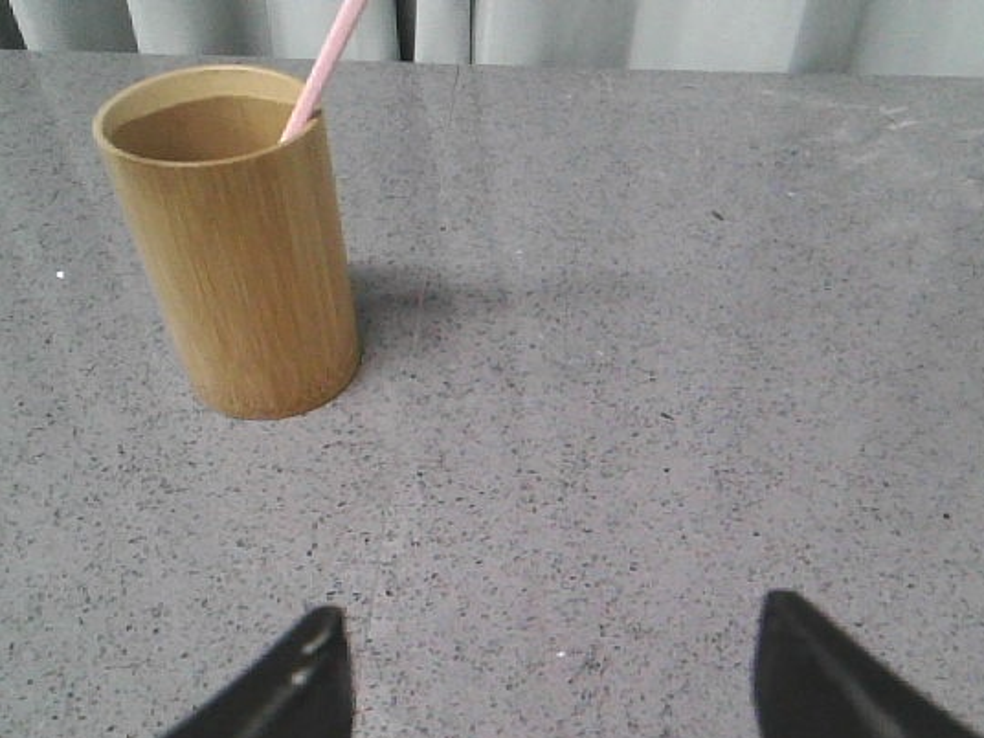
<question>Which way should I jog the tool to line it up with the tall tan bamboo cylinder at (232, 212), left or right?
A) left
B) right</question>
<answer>A</answer>
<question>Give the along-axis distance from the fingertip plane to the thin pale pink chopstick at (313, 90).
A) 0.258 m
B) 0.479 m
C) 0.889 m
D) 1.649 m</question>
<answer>A</answer>
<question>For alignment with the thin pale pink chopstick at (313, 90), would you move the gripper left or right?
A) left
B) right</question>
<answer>A</answer>
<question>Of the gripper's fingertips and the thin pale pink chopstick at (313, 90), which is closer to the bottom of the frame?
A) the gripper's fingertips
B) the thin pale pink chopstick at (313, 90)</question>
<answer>A</answer>
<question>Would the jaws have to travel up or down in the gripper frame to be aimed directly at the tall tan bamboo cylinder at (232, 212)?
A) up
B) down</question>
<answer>A</answer>
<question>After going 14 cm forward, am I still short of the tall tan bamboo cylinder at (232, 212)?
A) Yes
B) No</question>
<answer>A</answer>
